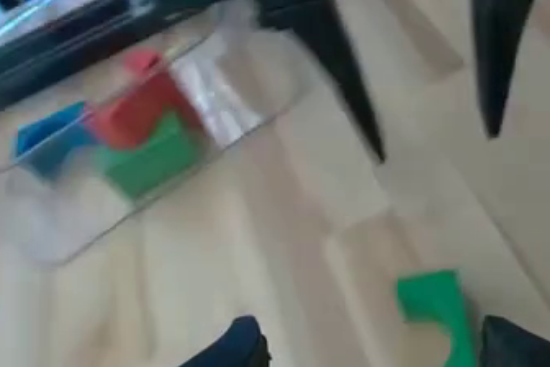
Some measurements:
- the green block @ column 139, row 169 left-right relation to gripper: Left.
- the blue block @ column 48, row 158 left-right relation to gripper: Left.
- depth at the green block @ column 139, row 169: 35.5cm.
